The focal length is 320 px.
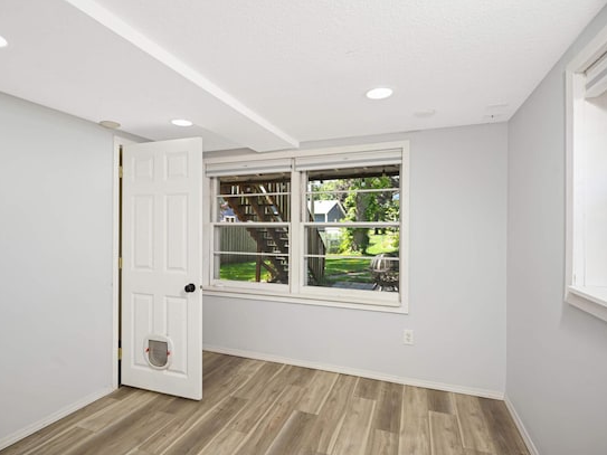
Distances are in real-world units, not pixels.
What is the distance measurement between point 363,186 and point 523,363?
1.87m

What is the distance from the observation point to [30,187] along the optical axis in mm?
2106

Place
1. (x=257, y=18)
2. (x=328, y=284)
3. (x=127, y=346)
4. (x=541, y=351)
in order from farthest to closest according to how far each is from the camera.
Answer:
(x=328, y=284) > (x=127, y=346) > (x=541, y=351) > (x=257, y=18)

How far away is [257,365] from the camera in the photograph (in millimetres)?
3288

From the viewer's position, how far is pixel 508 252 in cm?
265

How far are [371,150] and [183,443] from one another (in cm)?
271

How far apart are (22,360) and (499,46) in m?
3.30

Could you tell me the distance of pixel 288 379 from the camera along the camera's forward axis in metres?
2.98

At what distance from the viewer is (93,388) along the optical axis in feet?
8.31

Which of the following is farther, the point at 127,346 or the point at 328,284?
the point at 328,284

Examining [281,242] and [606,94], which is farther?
[281,242]

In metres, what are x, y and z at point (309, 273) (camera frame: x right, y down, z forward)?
(0.05, 0.49, 3.46)

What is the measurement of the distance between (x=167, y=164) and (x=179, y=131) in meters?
0.38

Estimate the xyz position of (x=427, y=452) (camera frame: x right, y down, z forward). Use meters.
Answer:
(0.77, 1.40, 2.05)

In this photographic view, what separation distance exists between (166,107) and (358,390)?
270cm

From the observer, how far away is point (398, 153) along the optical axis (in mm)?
2975

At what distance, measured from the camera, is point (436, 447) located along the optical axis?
82.5 inches

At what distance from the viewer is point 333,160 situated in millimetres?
3171

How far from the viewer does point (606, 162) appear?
57.6 inches

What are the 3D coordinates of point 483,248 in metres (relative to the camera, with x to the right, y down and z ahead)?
(1.48, 0.18, 2.75)

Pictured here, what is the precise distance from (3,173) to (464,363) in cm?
365

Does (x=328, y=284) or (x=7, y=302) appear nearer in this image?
(x=7, y=302)

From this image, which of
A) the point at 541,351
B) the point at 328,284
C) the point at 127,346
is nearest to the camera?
the point at 541,351
